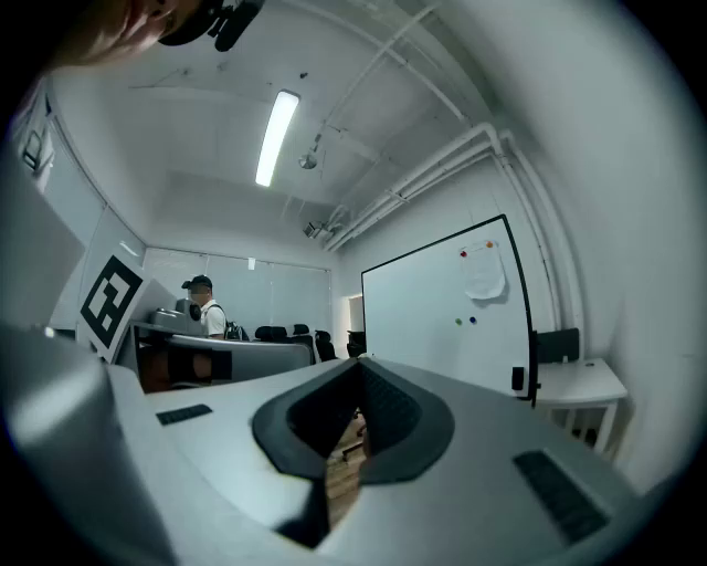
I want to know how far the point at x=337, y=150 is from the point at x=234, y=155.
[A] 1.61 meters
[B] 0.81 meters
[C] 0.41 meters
A
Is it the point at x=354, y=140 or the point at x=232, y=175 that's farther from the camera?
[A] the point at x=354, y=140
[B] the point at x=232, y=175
B
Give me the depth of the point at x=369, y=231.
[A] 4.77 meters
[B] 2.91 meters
B
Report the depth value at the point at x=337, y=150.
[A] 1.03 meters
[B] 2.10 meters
B
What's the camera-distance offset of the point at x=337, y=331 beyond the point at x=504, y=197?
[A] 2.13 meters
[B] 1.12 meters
A
